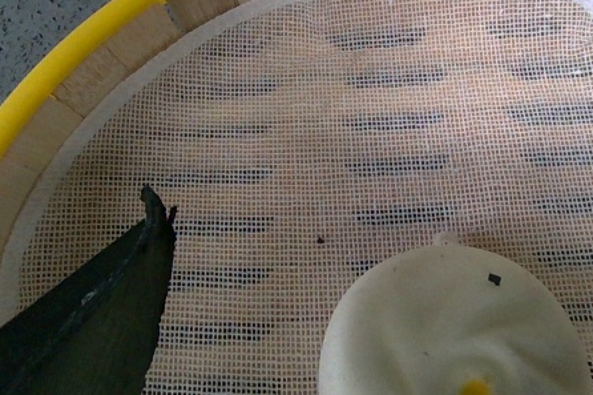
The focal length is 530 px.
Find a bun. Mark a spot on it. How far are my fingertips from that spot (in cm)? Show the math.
Where the fingertips would meet: at (387, 230), depth: about 10.2 cm
Bun: at (455, 351), depth: about 9.8 cm
Ahead = object depth - fingertip depth = 9.8 - 10.2 = -0.4 cm
Right of the fingertips: about 1.2 cm
Down from the fingertips: about 2.2 cm
Distance = sqrt(ahead^2 + right^2 + down^2) = sqrt((-0.4)^2 + 1.2^2 + 2.2^2) = 2.5 cm
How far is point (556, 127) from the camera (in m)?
0.15
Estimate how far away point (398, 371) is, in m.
0.10
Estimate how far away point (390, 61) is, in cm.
15.3
